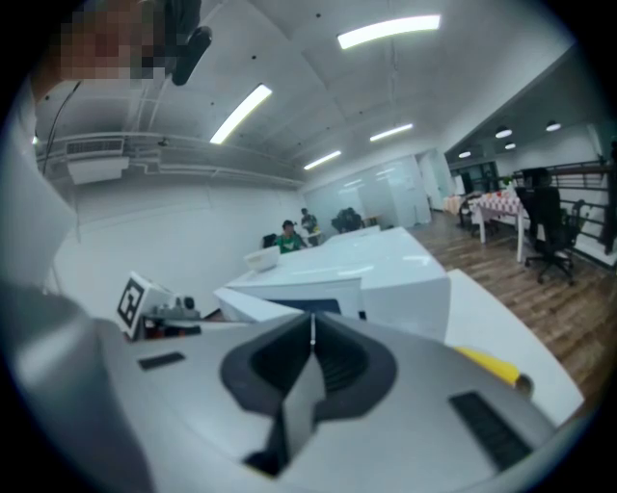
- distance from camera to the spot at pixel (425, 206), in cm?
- 396.0 cm
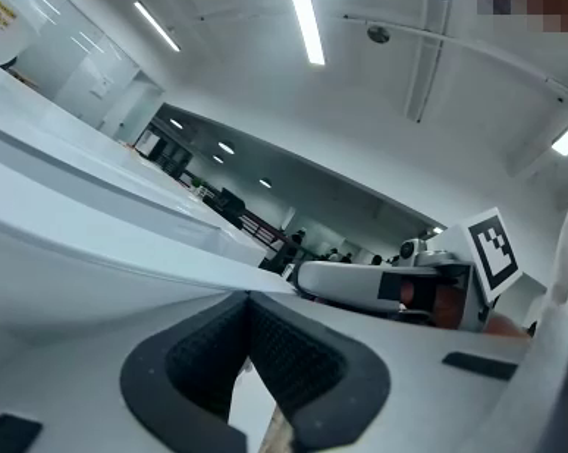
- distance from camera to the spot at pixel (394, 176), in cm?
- 296.9 cm
